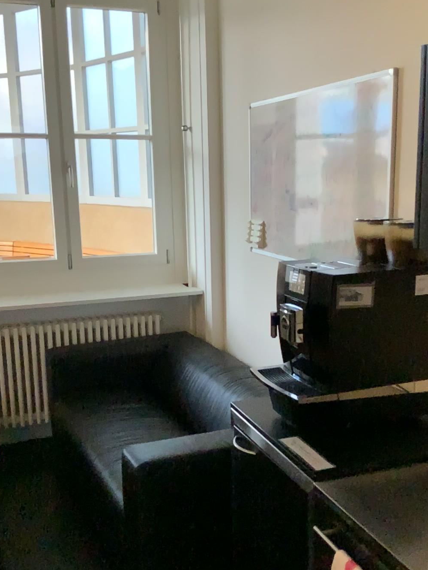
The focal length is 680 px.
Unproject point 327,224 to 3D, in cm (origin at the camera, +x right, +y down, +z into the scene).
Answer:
(44, -23, 261)

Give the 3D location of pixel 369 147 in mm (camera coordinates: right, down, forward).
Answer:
(532, -470, 2326)

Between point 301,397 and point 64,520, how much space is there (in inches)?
72.1

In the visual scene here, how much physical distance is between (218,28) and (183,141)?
76 cm

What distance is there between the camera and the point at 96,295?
4.05m

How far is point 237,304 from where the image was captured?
358 cm

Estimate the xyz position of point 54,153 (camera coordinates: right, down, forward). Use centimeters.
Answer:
(-94, -77, 410)

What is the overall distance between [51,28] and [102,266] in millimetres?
1410

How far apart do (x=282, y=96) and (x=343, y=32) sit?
531 mm

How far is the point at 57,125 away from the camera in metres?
4.06

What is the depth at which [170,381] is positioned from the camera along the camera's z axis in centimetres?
372

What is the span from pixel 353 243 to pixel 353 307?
2.21 feet

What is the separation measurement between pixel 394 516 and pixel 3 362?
3052mm

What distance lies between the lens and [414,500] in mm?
1472

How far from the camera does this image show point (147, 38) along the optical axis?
14.1ft

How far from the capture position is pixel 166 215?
438 cm

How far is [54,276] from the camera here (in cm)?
416

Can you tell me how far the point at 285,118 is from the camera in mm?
2907
